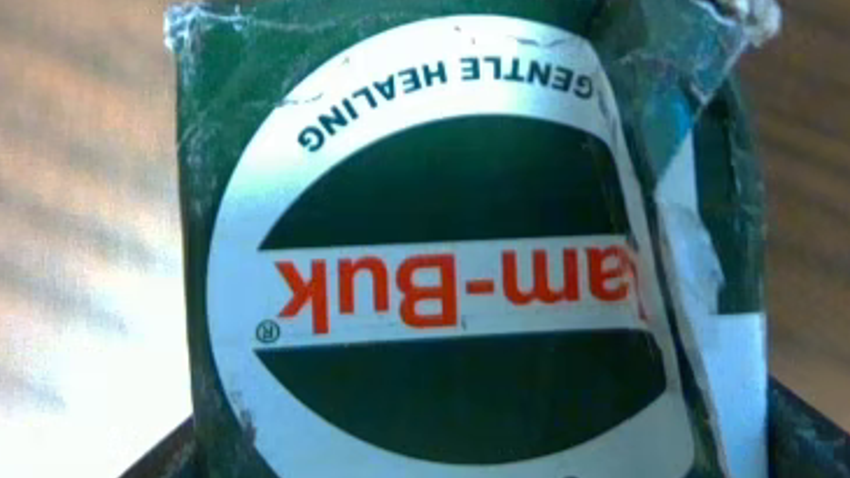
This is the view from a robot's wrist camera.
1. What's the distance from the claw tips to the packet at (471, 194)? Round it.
It measures 4 centimetres.
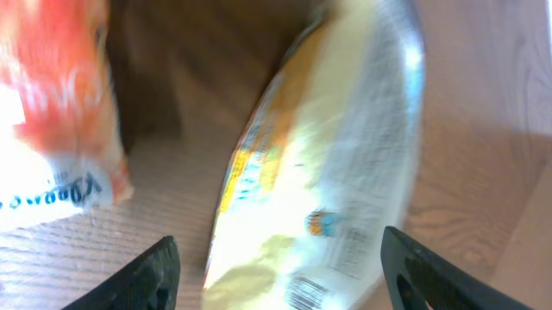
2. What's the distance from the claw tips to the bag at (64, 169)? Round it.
It measures 7 centimetres.
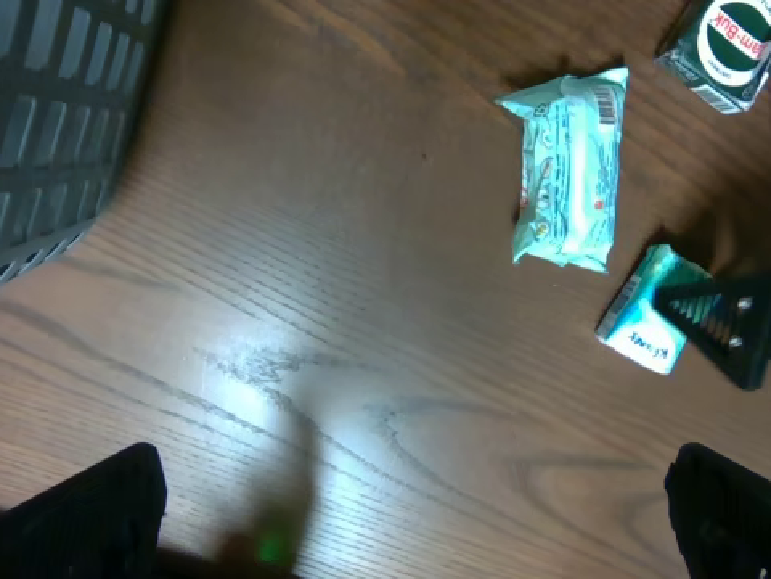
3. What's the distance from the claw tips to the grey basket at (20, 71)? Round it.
It measures 18 centimetres.
